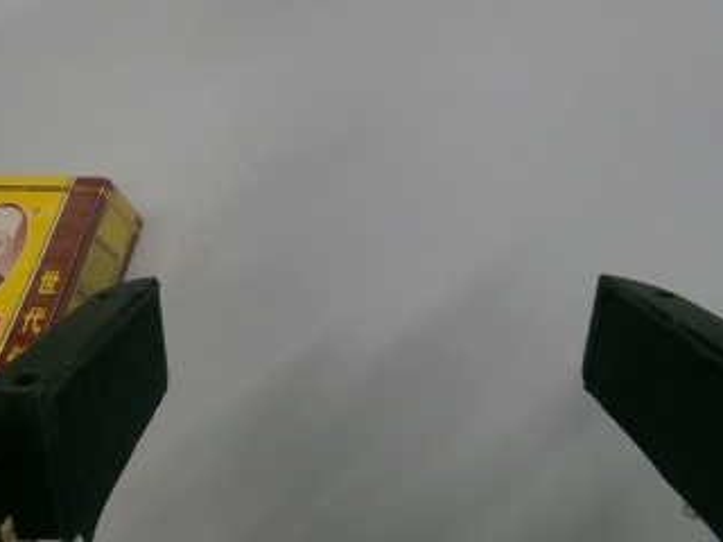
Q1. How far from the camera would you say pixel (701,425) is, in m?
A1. 0.073 m

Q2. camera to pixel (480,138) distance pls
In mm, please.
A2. 166 mm

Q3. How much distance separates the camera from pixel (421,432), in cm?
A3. 12.4 cm

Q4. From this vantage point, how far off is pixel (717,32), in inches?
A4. 7.1 in

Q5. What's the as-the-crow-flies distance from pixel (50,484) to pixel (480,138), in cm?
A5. 15.1 cm

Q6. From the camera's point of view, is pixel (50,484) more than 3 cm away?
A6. Yes

